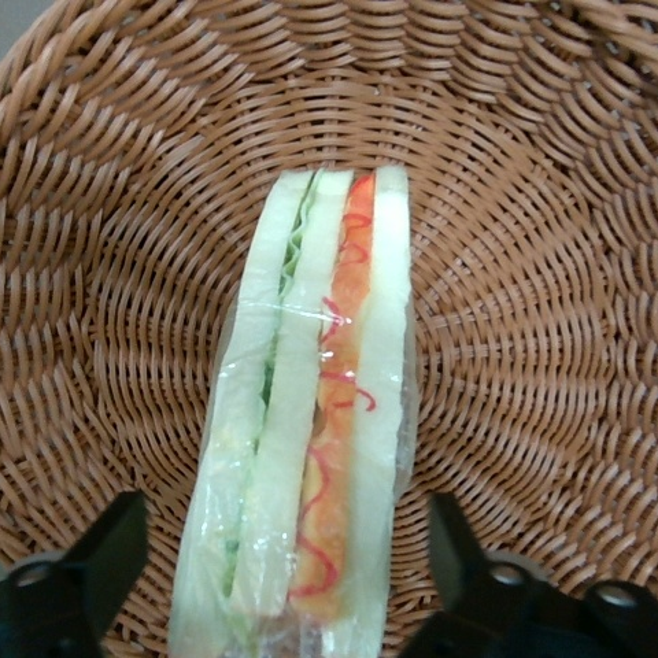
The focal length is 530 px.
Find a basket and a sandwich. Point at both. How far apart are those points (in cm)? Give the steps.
Basket: at (602, 274), depth ≈ 20.7 cm
Sandwich: at (314, 439), depth ≈ 13.3 cm
Difference across the image ≈ 12.1 cm
Depth difference = 20.7 - 13.3 = 7.4 cm
Distance = √(difference across the image² + depth difference²) = √(12.1² + 7.4²) = 14.2 cm
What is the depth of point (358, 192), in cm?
17.6
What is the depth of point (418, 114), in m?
0.20
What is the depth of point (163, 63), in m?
0.18
